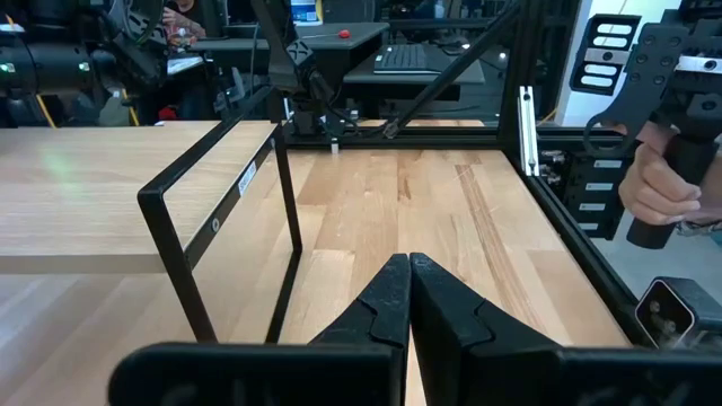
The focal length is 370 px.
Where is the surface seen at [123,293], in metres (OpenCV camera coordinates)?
(-0.238, 0.086, 0.358)

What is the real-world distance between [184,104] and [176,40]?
46.6 centimetres

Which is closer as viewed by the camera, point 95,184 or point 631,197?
point 95,184

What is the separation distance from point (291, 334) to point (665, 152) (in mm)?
322

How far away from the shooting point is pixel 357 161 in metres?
0.631

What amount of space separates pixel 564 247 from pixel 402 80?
0.601m

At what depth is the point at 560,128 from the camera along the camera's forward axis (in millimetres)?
685

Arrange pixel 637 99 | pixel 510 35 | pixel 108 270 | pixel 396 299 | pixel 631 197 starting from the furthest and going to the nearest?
pixel 510 35 → pixel 631 197 → pixel 637 99 → pixel 108 270 → pixel 396 299

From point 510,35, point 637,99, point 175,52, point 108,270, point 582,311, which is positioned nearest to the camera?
point 108,270

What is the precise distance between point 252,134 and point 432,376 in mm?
273

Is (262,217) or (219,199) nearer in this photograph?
(219,199)

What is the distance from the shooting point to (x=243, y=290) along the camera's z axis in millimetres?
358

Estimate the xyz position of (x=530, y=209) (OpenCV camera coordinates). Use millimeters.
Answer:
(221, 3, 484)

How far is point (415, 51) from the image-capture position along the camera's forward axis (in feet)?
3.688

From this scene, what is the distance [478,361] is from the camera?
0.053 meters

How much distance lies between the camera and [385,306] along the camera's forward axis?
0.233 ft

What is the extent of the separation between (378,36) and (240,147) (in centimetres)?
103.4

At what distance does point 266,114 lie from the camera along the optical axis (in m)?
0.333

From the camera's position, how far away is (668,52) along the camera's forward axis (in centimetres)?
23.0

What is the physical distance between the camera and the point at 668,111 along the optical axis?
0.245 meters

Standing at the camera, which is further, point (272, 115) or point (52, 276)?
point (52, 276)

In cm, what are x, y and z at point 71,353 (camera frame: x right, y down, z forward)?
(-24.1, 12.1, 29.8)

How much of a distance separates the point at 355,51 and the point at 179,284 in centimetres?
93.0
